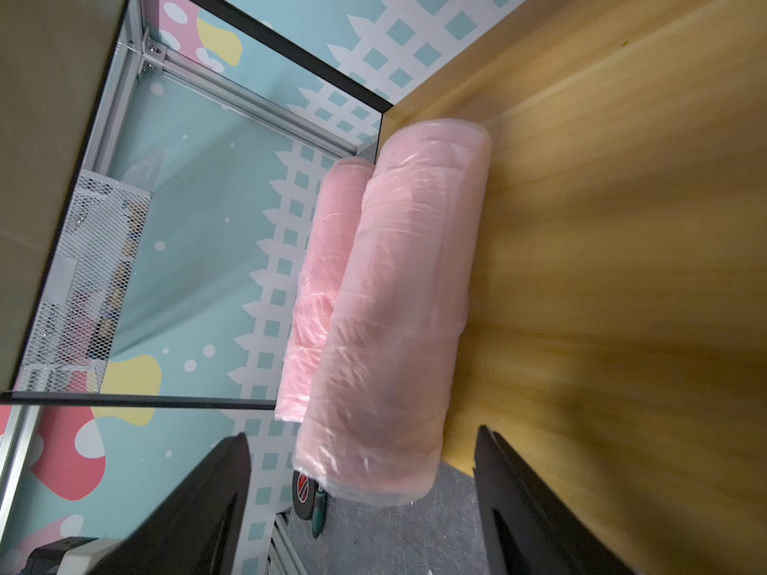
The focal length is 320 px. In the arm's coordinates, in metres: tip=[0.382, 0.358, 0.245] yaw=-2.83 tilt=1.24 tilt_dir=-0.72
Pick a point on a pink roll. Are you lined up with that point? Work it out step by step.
Pink roll: pixel (397, 319)
Where the gripper would land, going straight down: (483, 462)
Offset right in the picture ≈ -0.001 m
Offset up in the picture ≈ 0.046 m
Picture right, in the arm's axes = (cos(yaw), sin(yaw)) = (cos(-2.83), sin(-2.83)) = (-0.952, -0.307)
Picture up, in the arm's axes = (-sin(yaw), cos(yaw)) = (0.307, -0.952)
Move = offset right × picture right + offset up × picture up = -0.001 × (-0.952, -0.307) + 0.046 × (0.307, -0.952) = (0.015, -0.043) m
New position = tip + move = (0.382, 0.358) + (0.015, -0.043) = (0.397, 0.315) m
Length of the move = √(0.015² + (-0.043)²) = 0.046 m
Lined up (within 0.02 m)? 0.046 ≥ 0.02, so no
